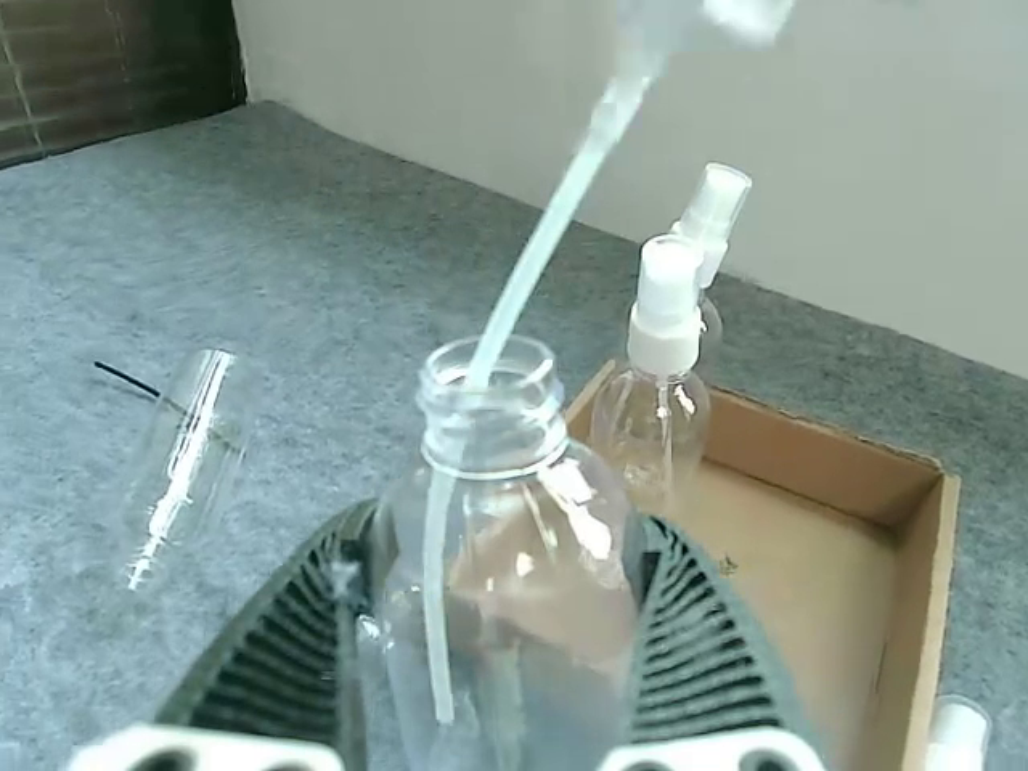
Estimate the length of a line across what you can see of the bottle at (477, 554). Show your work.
Real size ≈ 3.8 cm
Opposite edges: (373, 554), (622, 554)
Size in pixels = 622 - 373 = 249 px
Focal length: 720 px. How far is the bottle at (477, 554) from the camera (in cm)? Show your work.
Depth = focal length × real size / size in pixels = 720 × 3.8 / 249 = 11.0 cm
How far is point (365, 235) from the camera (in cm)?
51.4
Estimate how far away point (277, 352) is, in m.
0.404
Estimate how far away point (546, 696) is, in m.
0.109
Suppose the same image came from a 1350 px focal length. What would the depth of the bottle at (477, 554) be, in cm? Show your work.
Depth = focal length × real size / size in pixels = 1350 × 3.8 / 249 = 20.6 cm
